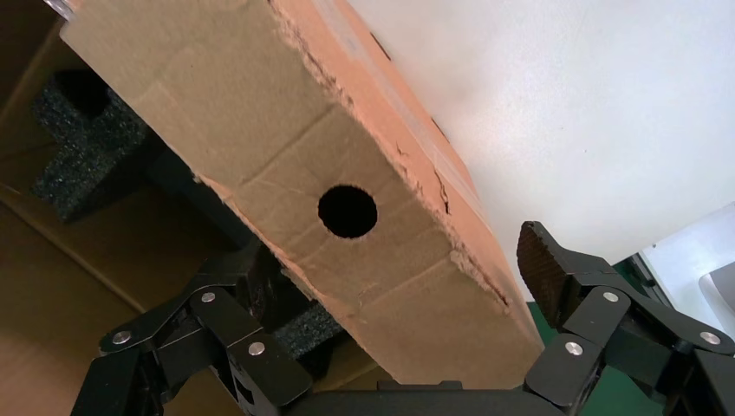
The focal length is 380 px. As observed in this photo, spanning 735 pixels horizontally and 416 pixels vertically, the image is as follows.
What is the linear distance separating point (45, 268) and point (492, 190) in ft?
1.344

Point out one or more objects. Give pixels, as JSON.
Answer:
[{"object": "box", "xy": [287, 156]}]

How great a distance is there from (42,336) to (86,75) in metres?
0.221

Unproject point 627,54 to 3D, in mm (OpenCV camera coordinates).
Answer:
(210, -128, 302)

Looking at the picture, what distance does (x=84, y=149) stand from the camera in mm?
319

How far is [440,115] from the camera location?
33.3 centimetres

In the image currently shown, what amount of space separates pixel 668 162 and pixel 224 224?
48.4cm

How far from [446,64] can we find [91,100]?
302mm

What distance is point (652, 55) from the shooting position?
301 mm

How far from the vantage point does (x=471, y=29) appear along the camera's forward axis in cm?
30.1

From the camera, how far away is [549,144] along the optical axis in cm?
33.8

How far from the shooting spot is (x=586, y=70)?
1.014 feet

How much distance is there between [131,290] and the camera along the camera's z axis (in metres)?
0.369

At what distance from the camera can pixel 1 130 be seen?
0.317 m

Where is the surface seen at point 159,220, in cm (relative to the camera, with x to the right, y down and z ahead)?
(-24.0, 0.9, 43.0)

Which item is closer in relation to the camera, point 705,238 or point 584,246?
point 584,246

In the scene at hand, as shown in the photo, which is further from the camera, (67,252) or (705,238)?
(705,238)

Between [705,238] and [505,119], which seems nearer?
[505,119]
